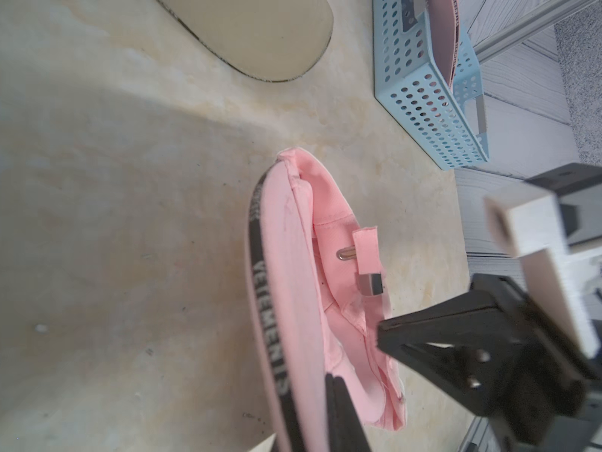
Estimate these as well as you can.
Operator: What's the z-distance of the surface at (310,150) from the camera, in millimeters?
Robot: about 243 mm
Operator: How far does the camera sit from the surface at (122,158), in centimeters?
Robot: about 14 cm
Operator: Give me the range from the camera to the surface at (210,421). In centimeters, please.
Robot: about 15 cm
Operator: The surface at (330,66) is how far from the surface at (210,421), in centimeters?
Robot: about 32 cm
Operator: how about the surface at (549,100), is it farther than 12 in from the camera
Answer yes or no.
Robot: yes
